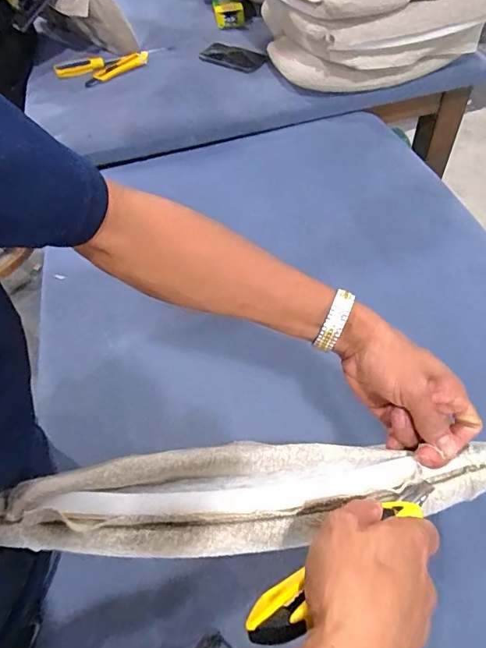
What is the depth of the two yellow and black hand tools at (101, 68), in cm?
109.6
